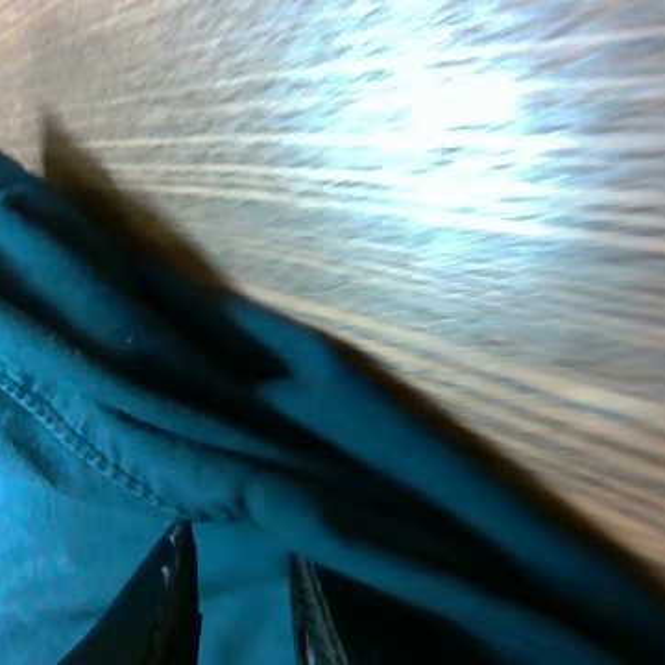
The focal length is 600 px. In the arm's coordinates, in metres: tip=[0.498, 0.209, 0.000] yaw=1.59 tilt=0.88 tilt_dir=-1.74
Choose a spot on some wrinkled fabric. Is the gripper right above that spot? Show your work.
Wrinkled fabric: pixel (135, 405)
Going straight down, the gripper lands at: (257, 550)
Offset right in the picture ≈ -0.018 m
Offset up in the picture ≈ 0.022 m
Picture right, in the arm's axes = (cos(yaw), sin(yaw)) = (cos(1.59), sin(1.59)) = (-0.019, 1.000)
Picture up, in the arm's axes = (-sin(yaw), cos(yaw)) = (-1.000, -0.019)
Move = offset right × picture right + offset up × picture up = -0.018 × (-0.019, 1.000) + 0.022 × (-1.000, -0.019) = (-0.022, -0.018) m
Goal = tip + move = (0.498, 0.209) + (-0.022, -0.018) = (0.476, 0.191) m
Distance to move = √((-0.022)² + (-0.018)²) = 0.028 m
Lined up (within 0.02 m)? 0.028 ≥ 0.02, so no
